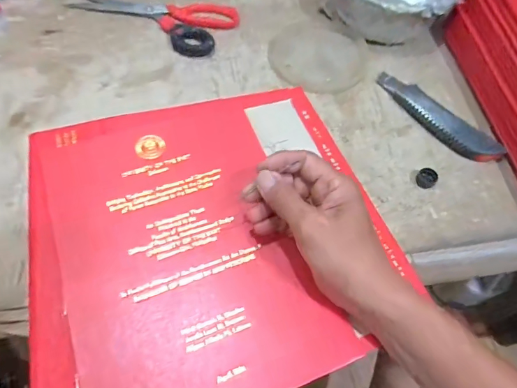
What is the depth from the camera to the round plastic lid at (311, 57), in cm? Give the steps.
Edges: (269, 41), (361, 79)
Physical size across the view ≈ 12.8 cm
Apparent size = sqrt((361 - 269)^2 + (79 - 41)^2) = 100 px
Focal length ≈ 390 px
Depth = focal length * physical size / apparent size = 390 * 12.8 / 100 = 49.9 cm
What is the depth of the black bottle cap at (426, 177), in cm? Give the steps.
Edges: (415, 178), (438, 178)
Physical size across the view ≈ 2.4 cm
Apparent size = 438 - 415 = 23 px
Depth = focal length * physical size / apparent size = 390 * 2.4 / 23 = 40.7 cm
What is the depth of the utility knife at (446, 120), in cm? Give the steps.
Edges: (377, 77), (496, 160)
Physical size across the view ≈ 16.7 cm
Apparent size = sqrt((496 - 377)^2 + (160 - 77)^2) = 145 px
Depth = focal length * physical size / apparent size = 390 * 16.7 / 145 = 44.9 cm
